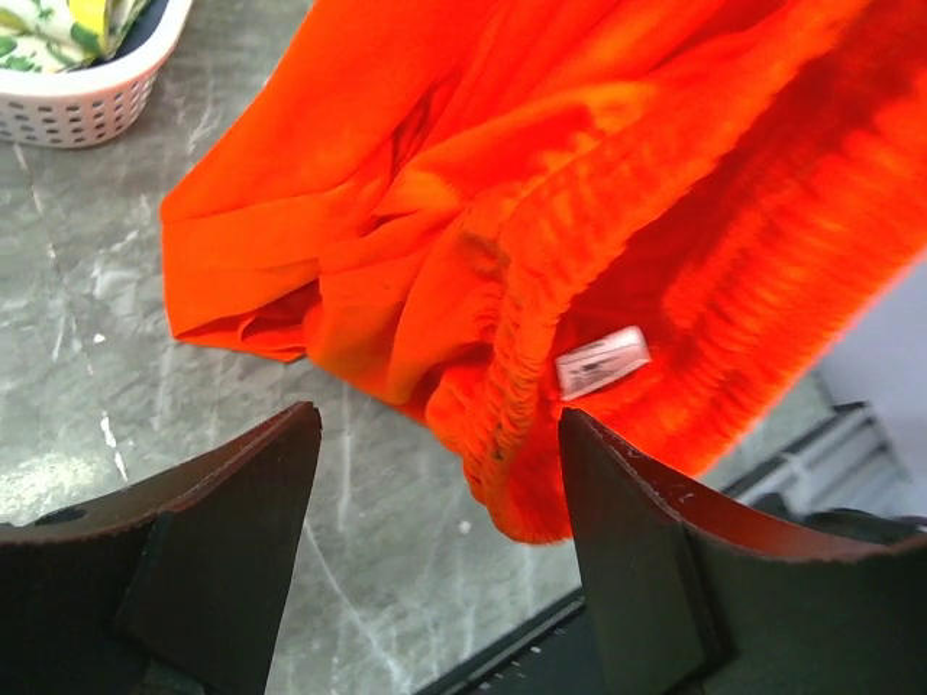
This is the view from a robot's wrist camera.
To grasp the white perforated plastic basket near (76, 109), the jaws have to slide left.
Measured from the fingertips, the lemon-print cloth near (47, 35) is 336 millimetres away.
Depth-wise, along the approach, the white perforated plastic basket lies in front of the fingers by 196 millimetres.
